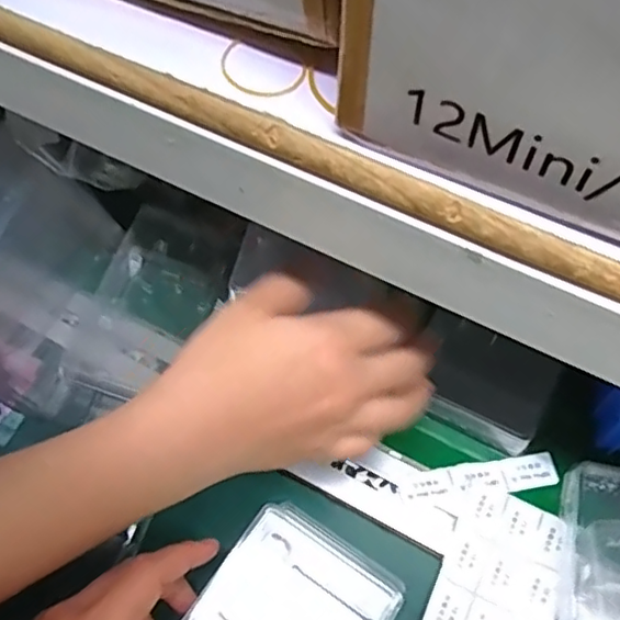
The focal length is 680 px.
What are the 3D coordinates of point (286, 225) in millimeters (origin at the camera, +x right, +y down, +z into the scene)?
(-9, -33, 275)

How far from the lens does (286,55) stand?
244mm

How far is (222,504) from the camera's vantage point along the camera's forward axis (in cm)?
38.8

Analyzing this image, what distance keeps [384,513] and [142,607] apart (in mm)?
155

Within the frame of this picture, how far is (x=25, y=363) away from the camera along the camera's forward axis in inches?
16.99

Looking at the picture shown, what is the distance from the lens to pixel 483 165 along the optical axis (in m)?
0.203

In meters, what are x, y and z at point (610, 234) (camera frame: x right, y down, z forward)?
(0.086, -0.021, 0.199)

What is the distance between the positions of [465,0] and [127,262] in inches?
12.07

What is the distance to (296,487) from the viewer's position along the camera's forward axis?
1.293 feet

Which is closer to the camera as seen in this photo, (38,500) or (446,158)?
(446,158)

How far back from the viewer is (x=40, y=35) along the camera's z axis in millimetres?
257

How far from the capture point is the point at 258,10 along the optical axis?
0.228m

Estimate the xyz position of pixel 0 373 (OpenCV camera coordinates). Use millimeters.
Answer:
(-198, 41, 425)

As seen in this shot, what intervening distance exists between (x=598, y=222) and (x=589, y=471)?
8.55 inches

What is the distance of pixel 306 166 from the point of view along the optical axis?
0.778 ft

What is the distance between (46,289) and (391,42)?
1.123ft

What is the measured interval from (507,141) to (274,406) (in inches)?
6.01

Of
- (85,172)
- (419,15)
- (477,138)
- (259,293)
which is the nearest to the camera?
(419,15)

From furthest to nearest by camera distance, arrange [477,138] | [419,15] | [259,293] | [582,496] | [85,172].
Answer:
[85,172]
[582,496]
[259,293]
[477,138]
[419,15]

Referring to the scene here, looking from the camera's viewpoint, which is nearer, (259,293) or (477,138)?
(477,138)

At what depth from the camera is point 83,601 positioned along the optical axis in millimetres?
298

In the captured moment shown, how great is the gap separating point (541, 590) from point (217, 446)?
20.8cm

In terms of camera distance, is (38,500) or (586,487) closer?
(38,500)
